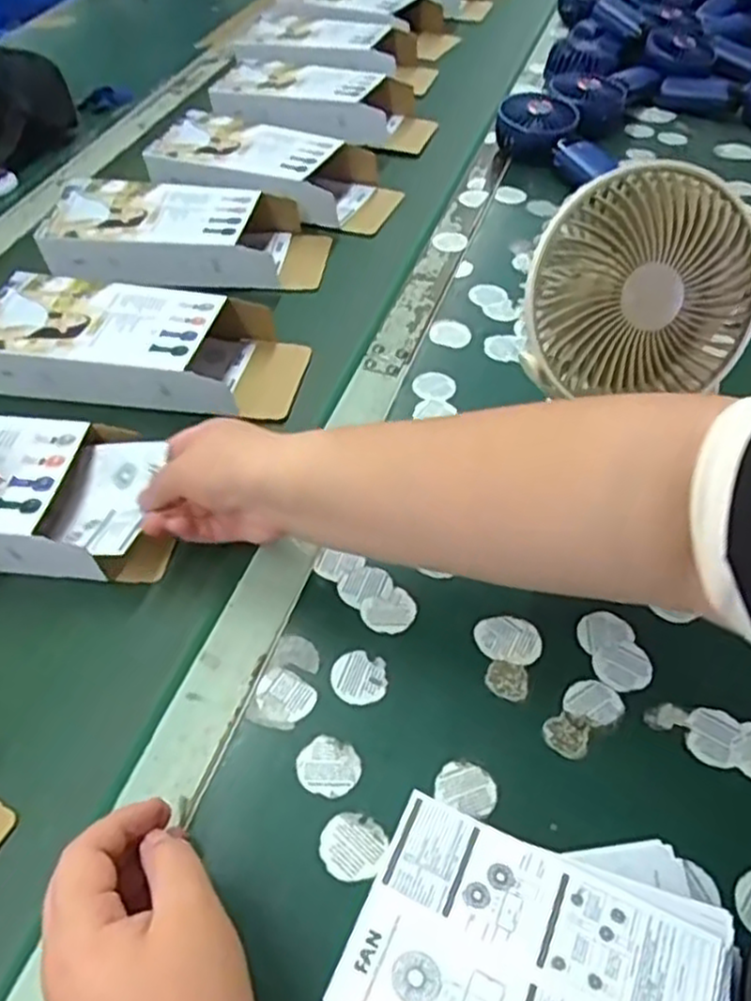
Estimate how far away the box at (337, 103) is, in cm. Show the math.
Opposite edges: (210, 86), (435, 131)
True size: about 26.5 cm
Apparent size = sqrt((435 - 210)^2 + (131 - 86)^2) = 229 px
Focal length: about 740 px
Depth = focal length * true size / apparent size = 740 * 26.5 / 229 = 85.6 cm
